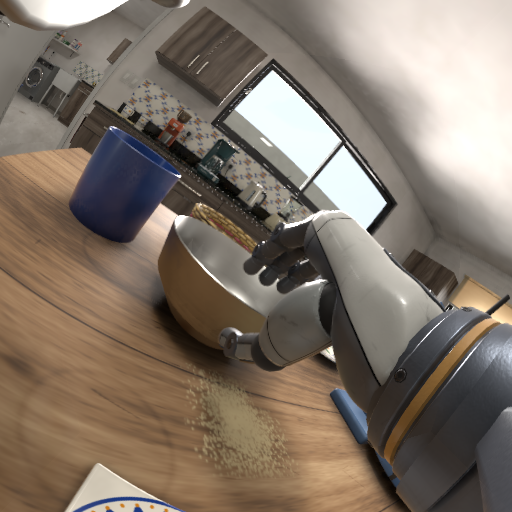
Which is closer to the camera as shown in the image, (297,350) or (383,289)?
(383,289)

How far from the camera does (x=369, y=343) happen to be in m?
0.07

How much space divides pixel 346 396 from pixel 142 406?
12.16 inches

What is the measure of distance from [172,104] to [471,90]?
231.7cm

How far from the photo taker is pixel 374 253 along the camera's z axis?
97mm

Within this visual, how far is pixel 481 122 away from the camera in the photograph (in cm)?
114.4

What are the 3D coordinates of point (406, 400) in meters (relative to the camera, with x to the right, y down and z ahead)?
(0.038, 0.037, 0.051)

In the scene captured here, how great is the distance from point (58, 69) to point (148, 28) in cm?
375.0

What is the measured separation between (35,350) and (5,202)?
0.17 meters

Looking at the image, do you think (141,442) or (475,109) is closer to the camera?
(141,442)

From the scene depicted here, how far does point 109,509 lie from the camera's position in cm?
6.2

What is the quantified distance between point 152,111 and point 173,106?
0.626 feet

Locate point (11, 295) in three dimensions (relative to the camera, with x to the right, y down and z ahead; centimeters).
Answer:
(-16.7, 2.7, 12.0)

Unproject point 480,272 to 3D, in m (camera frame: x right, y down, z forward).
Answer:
(3.030, 0.223, 2.572)

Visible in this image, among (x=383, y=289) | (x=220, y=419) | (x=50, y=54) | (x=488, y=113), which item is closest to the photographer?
(x=383, y=289)

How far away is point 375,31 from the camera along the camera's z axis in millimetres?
1183

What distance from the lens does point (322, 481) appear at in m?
0.17

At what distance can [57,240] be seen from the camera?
0.668 feet

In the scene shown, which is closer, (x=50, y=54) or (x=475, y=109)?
(x=475, y=109)

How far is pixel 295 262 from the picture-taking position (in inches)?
8.05

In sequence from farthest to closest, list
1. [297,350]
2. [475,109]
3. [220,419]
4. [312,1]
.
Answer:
[312,1]
[475,109]
[220,419]
[297,350]

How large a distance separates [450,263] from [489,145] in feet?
7.55

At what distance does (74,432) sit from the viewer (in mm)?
90
